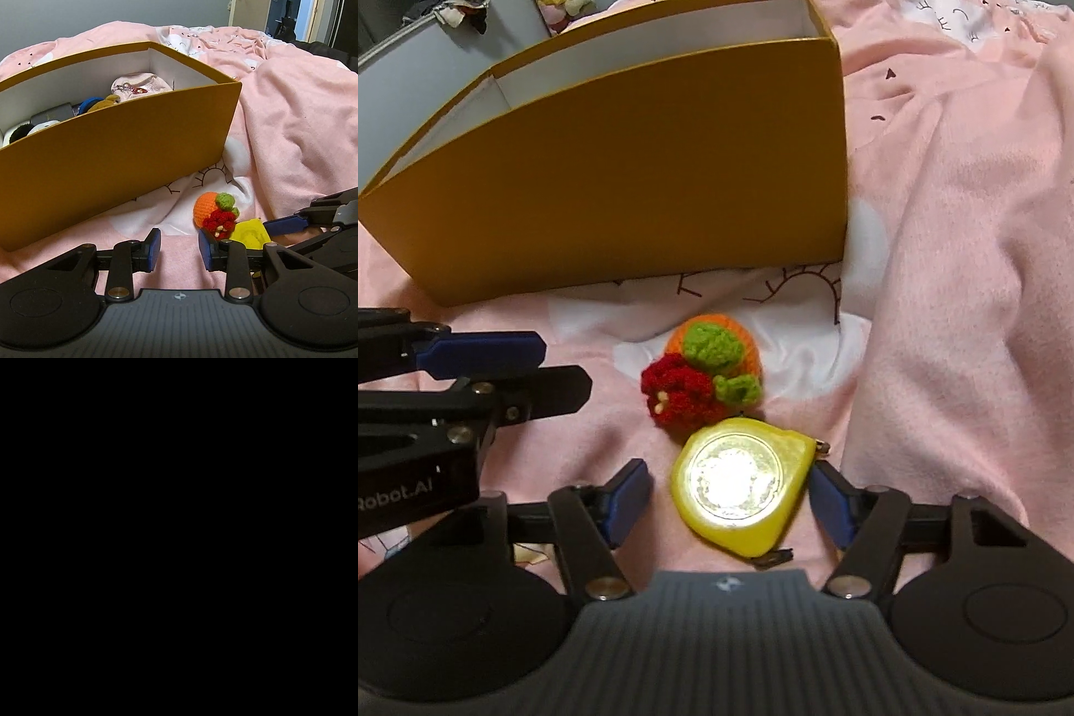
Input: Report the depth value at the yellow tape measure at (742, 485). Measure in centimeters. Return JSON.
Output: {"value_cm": 13.5}
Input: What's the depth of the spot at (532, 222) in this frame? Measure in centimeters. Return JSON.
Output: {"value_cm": 19.5}
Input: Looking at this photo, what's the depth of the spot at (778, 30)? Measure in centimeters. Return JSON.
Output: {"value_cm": 25.4}
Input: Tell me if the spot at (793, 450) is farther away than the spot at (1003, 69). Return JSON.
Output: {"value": false}
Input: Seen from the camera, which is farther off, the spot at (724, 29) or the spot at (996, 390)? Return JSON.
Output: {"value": "spot at (724, 29)"}
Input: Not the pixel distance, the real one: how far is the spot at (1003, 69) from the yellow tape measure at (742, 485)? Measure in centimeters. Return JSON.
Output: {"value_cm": 38.3}
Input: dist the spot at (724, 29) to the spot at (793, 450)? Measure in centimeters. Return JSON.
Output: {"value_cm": 32.6}
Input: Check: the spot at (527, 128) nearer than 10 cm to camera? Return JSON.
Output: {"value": false}
